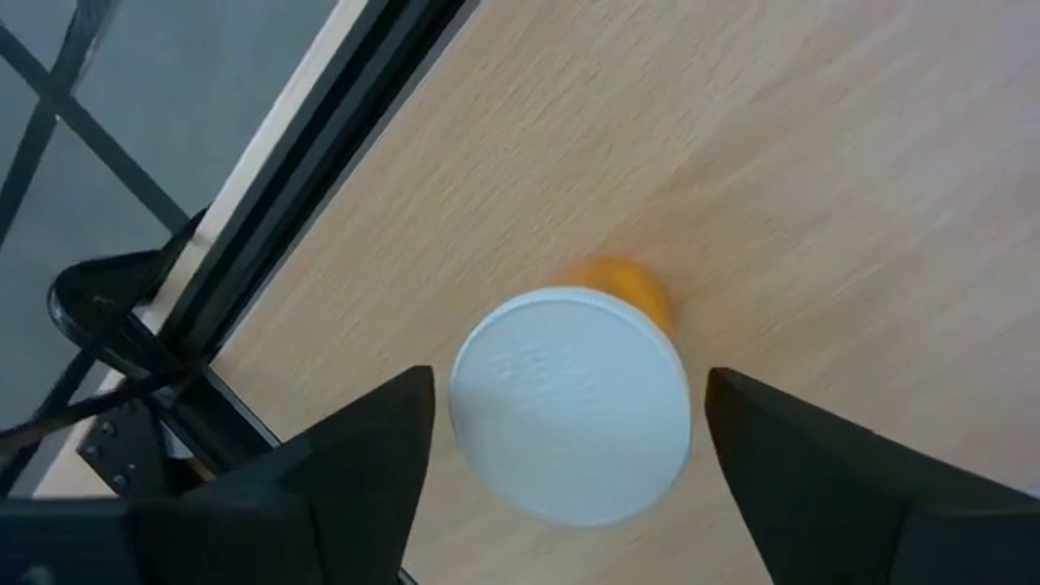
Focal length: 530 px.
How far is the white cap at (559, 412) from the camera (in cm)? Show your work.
Real size ≈ 4.3 cm
Opposite edges: (466, 459), (678, 353)
Apparent size = √((678 − 466)² + (459 − 353)²) = 237 px
Distance from the camera = focal length × real size ÷ apparent size = 530 × 4.3 ÷ 237 = 9.6 cm
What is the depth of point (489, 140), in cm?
15.2
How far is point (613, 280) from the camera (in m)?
0.139
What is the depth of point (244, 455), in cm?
24.9
